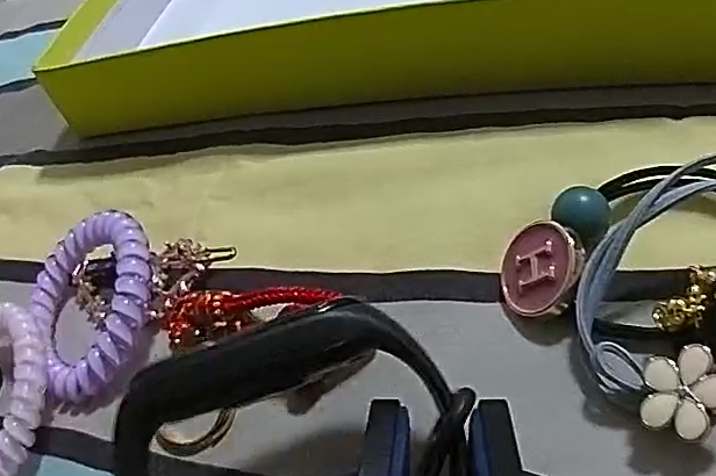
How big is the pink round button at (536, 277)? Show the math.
Real size ~ 2.1 cm
Edges: (523, 318), (555, 222)
Apparent size = sqrt((555 - 523)**2 + (318 - 222)**2) = 101 px
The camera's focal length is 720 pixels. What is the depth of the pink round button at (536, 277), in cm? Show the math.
Distance = focal length * real size / apparent size = 720 * 2.1 / 101 = 15.0 cm
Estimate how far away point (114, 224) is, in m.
0.175
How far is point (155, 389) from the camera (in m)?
0.117
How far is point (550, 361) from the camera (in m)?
0.140
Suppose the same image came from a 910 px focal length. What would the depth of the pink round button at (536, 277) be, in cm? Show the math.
Distance = focal length * real size / apparent size = 910 * 2.1 / 101 = 18.9 cm
